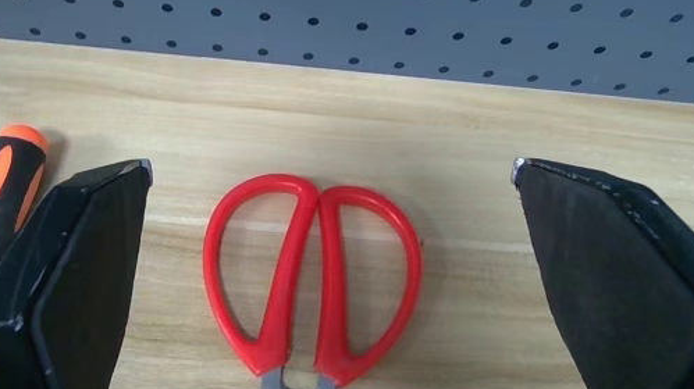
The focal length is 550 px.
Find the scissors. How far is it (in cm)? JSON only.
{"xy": [264, 353], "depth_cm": 19.3}
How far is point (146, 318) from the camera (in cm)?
21.0
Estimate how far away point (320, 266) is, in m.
0.222
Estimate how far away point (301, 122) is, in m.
0.267
